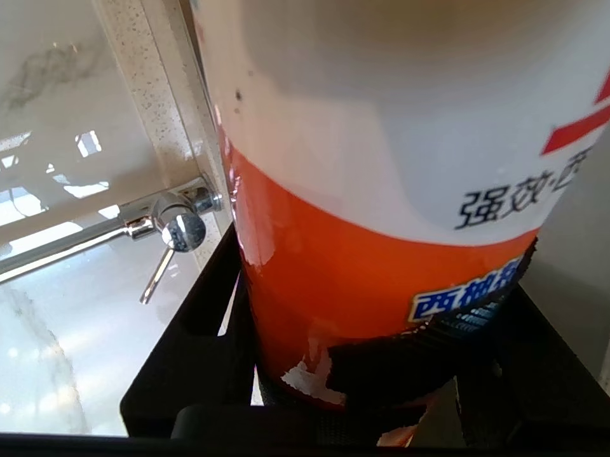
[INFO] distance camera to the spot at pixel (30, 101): 42.8 centimetres
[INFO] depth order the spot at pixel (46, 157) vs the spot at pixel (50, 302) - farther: the spot at pixel (50, 302)
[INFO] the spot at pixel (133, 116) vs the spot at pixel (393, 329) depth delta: 40.7 centimetres
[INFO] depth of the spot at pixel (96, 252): 52.4 centimetres
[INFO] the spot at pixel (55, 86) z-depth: 43.2 centimetres
